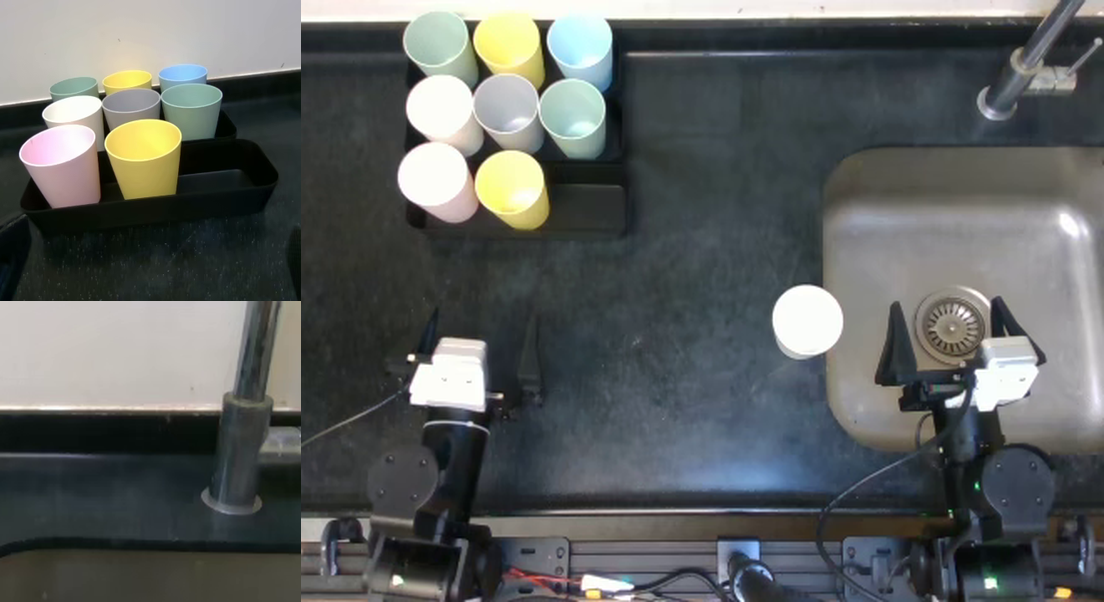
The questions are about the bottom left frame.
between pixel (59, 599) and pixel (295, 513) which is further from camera pixel (295, 513)
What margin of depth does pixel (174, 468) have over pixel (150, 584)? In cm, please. 10.4
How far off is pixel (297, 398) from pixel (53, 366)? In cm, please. 24.1
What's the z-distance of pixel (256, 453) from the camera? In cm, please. 41.8
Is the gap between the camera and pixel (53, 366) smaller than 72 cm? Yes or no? yes
